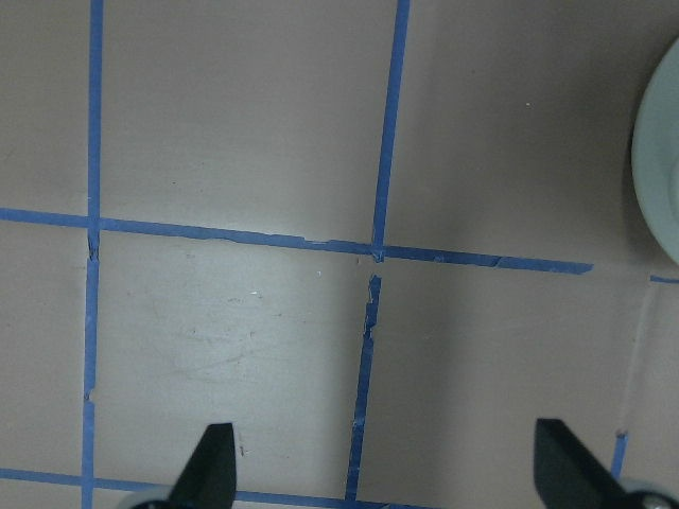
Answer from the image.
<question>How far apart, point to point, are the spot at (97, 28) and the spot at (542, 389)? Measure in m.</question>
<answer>0.474</answer>
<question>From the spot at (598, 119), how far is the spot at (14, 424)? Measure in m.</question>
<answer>0.563</answer>
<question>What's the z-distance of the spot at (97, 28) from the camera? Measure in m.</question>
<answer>0.383</answer>
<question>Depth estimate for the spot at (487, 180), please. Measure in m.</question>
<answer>0.403</answer>
